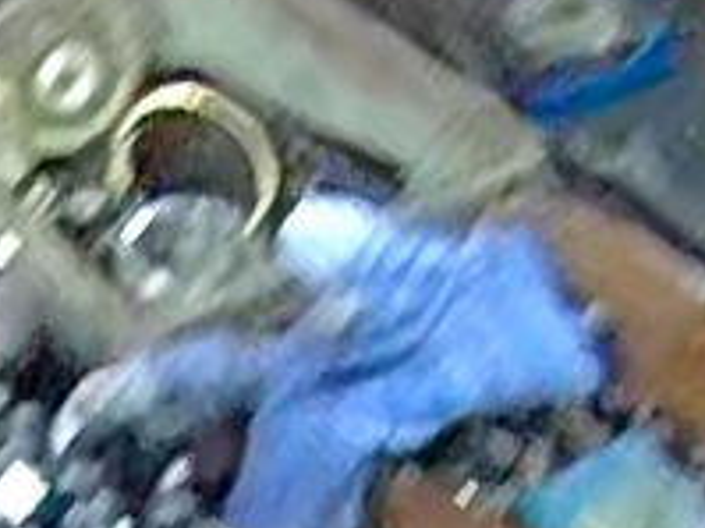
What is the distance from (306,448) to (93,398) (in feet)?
0.219

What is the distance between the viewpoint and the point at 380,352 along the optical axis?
623mm

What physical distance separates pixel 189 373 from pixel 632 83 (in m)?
0.303

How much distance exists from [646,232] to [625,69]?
0.395 feet

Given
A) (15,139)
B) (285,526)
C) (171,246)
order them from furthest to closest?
(15,139)
(171,246)
(285,526)

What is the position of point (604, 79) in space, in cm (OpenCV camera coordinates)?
(10.5, -7.7, 85.5)

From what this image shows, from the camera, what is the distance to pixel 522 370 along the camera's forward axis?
0.639 m

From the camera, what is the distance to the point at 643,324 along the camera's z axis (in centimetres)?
73.1

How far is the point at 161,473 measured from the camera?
0.631 m

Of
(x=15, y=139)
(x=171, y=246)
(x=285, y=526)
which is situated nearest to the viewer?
(x=285, y=526)

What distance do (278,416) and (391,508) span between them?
0.152 feet

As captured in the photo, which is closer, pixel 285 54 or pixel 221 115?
pixel 221 115

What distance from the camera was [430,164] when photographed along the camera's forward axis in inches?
30.07

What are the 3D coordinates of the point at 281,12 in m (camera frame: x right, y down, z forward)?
(-0.028, -0.101, 0.826)

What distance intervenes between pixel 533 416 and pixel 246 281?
0.342 feet

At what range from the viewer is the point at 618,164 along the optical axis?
864 millimetres

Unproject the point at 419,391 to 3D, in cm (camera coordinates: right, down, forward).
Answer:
(2.0, 3.9, 62.6)

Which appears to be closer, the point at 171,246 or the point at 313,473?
the point at 313,473

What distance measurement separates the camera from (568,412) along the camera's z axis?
0.655 metres

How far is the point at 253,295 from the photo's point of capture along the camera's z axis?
0.682 meters

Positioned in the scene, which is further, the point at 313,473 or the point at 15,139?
the point at 15,139

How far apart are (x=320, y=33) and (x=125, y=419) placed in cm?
24.2

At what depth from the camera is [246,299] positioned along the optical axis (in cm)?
68.2
